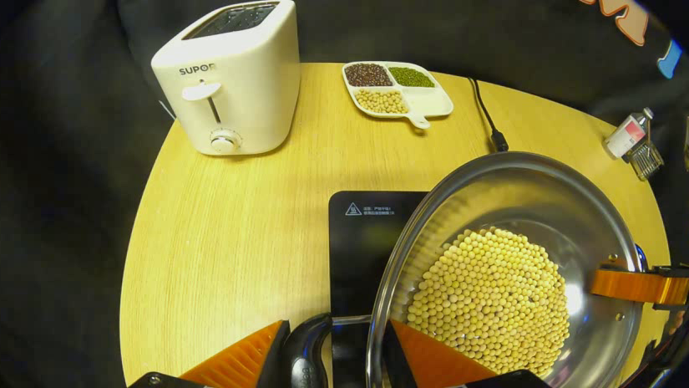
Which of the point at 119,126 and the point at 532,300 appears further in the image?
the point at 119,126

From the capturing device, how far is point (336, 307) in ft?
0.576

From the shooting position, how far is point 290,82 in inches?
11.16

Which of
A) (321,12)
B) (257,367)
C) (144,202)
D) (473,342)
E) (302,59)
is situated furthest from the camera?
(302,59)

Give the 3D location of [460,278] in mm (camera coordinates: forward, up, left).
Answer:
(183, -73, -91)

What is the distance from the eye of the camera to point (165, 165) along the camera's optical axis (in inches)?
10.91

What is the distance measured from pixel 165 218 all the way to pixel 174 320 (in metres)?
0.123

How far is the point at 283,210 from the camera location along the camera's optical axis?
0.258 meters

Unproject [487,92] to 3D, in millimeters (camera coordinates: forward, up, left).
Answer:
(418, 221, -268)

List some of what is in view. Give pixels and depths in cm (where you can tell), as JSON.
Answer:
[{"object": "white toaster", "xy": [230, 78], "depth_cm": 19.3}, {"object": "wooden desk", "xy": [218, 241], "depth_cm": 23.3}, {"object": "power cord", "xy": [487, 115]}, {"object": "induction cooktop", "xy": [368, 241], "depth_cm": 20.0}, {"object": "pot", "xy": [510, 283], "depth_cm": 18.3}]

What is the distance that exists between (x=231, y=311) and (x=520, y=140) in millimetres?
471

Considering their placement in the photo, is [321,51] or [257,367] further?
[321,51]

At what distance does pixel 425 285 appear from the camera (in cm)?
18.0

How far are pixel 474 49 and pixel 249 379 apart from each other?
21.58 inches

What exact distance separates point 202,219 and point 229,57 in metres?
0.178

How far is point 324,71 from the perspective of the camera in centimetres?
39.8

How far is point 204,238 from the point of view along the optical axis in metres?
0.233

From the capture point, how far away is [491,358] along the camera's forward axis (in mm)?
148
